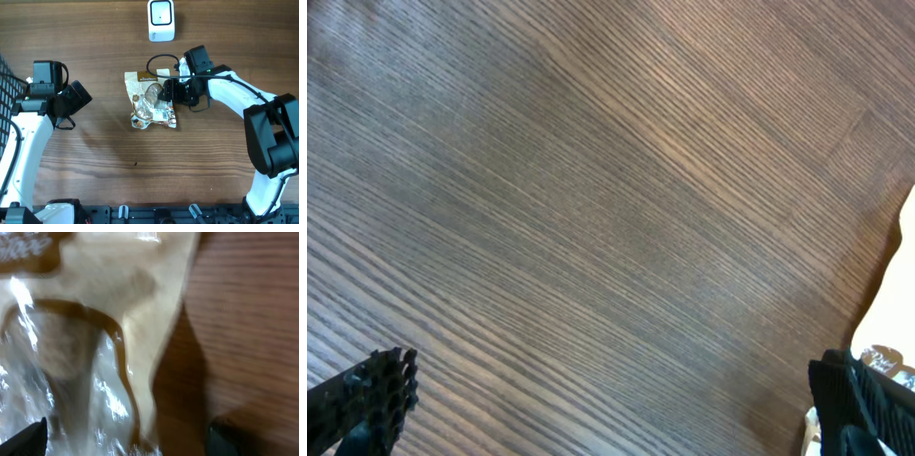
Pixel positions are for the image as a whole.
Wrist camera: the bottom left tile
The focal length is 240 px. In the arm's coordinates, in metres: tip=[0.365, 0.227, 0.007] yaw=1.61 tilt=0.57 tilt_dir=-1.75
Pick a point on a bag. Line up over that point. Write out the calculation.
Bag: at (77, 326)
Spot straight below the gripper: (148, 411)
Error right in the picture ≈ -0.022 m
Error up in the picture ≈ 0.041 m
Picture right, in the arm's axes = (cos(yaw), sin(yaw)) = (cos(1.61), sin(1.61)) = (-0.039, 0.999)
Picture up, in the arm's axes = (-sin(yaw), cos(yaw)) = (-0.999, -0.039)
Move = error right * picture right + error up * picture up = -0.022 * (-0.039, 0.999) + 0.041 * (-0.999, -0.039) = (-0.040, -0.024) m
New position = tip + move = (0.365, 0.227) + (-0.040, -0.024) = (0.325, 0.203) m
Length of the move = sqrt((-0.040)^2 + (-0.024)^2) = 0.047 m
Lined up before the move (within 0.02 m)? 0.047 >= 0.02, so no
